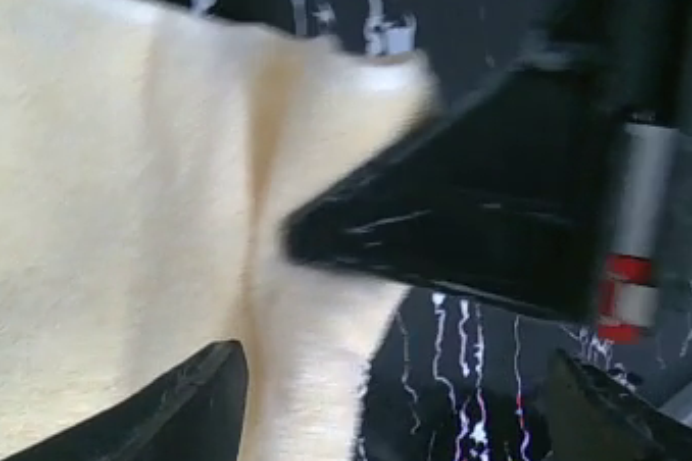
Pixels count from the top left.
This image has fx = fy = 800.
Relative to the gripper, how far over to the left or right is the towel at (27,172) in centimeters?
Answer:
left 9.5
How far ahead of the fingertips is the towel, measured along the gripper's pointing direction in centimeters?
Answer:
6.8
